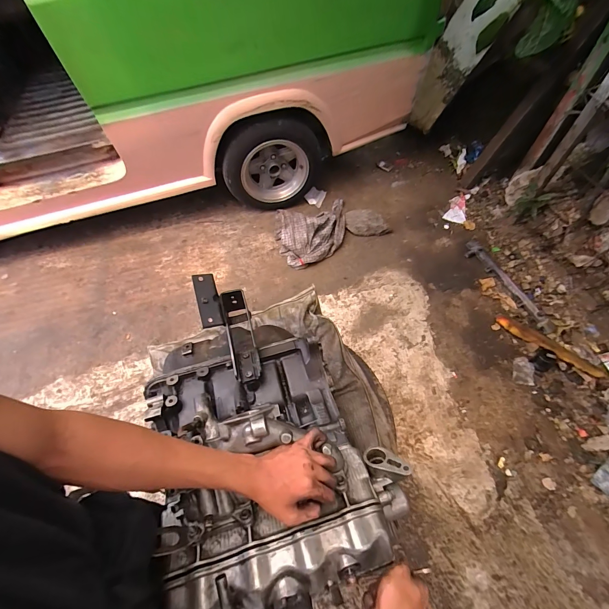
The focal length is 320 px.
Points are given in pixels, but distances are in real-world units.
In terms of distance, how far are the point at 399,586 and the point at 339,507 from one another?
11.2cm

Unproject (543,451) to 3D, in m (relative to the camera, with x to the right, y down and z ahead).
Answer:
(0.883, 0.543, 1.168)

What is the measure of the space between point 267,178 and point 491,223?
3.937 feet

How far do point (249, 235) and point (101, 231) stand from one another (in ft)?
2.708

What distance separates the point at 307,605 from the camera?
1.346 feet

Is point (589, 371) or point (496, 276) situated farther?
point (496, 276)

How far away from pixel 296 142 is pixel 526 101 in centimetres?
112.3

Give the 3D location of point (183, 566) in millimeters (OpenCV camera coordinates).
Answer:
(-162, 351, 424)

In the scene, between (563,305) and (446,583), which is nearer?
(446,583)

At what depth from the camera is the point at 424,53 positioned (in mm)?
1344

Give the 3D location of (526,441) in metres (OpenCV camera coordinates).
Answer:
(0.837, 0.516, 1.192)

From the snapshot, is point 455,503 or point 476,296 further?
point 476,296

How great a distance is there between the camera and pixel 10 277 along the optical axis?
156.4 centimetres

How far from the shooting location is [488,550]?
3.453 ft

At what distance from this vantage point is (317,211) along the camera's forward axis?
1.762 meters

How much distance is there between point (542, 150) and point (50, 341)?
241.5 centimetres

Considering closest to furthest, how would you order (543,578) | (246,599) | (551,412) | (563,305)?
(246,599) → (543,578) → (551,412) → (563,305)

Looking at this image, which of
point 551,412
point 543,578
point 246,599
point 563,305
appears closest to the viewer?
point 246,599

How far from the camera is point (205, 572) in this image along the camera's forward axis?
0.418 metres

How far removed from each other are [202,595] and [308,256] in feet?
4.363

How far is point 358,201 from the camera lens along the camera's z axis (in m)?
1.779

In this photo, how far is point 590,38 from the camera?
1.278 m

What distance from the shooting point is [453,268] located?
61.74 inches
